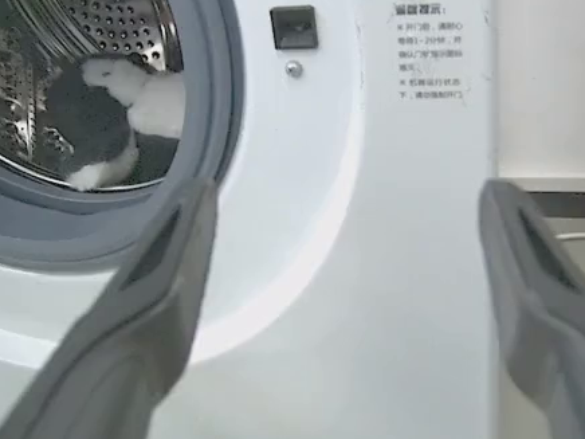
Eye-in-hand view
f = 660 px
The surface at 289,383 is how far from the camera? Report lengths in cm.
Depth: 43.9 cm.
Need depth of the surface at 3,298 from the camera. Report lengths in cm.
The surface at 3,298 sits about 50.4 cm away.
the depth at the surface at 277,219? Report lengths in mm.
About 387 mm from the camera.
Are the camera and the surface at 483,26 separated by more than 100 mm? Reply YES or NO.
YES
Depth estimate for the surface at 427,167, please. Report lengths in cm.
Estimated at 31.7 cm.
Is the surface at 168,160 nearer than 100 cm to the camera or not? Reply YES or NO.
YES
